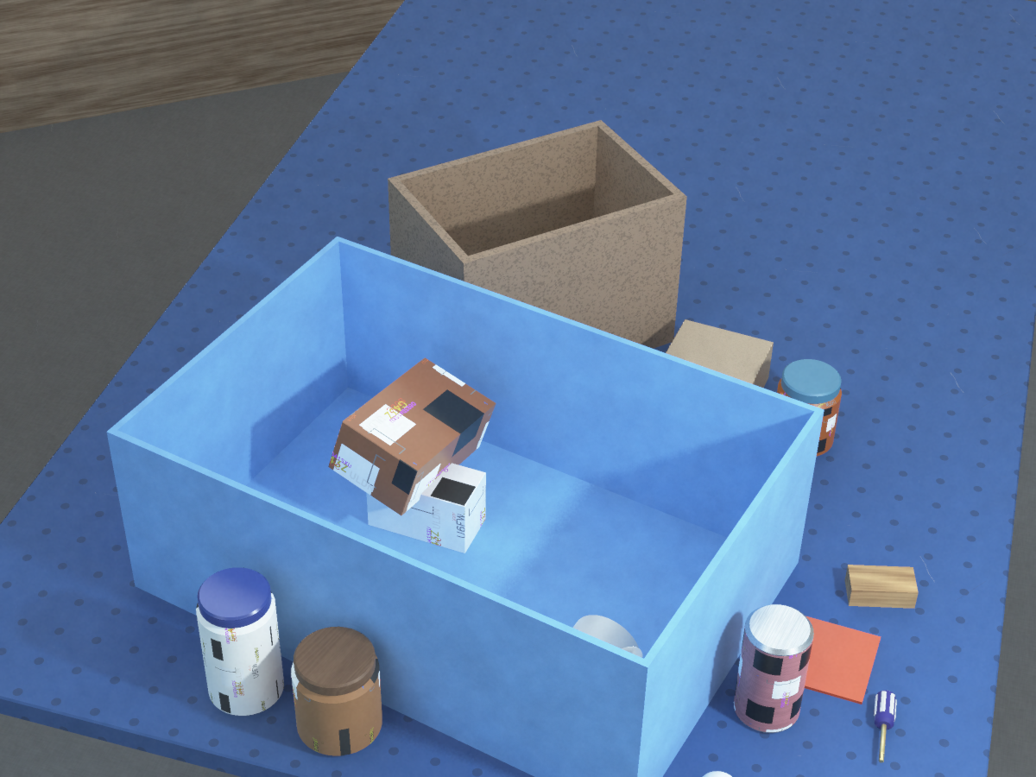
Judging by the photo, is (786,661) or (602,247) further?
(602,247)

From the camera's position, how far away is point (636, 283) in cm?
207.1

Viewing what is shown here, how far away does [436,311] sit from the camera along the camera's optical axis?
1.925 m

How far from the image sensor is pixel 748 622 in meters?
1.631

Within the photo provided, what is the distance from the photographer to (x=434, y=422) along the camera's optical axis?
183.8 cm

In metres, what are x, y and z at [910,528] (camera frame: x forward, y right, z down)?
(1.908, 0.442, 0.158)

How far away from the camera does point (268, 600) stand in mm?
1620

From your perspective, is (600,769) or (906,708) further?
(906,708)

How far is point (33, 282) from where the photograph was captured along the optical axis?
3582mm

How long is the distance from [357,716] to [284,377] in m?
0.471

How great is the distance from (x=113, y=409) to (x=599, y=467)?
0.596 m

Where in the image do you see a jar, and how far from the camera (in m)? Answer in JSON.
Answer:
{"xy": [240, 641], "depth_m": 1.612}

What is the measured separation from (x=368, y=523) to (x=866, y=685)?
22.44 inches

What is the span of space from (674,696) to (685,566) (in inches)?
11.66

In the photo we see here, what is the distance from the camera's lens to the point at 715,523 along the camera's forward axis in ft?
6.189

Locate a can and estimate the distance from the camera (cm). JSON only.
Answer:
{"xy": [773, 667], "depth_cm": 161.6}

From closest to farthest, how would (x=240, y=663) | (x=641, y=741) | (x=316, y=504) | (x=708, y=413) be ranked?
1. (x=641, y=741)
2. (x=240, y=663)
3. (x=708, y=413)
4. (x=316, y=504)

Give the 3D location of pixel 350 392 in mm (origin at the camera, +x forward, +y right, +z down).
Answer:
(2074, -205, 5)

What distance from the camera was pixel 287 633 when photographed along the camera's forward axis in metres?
1.719
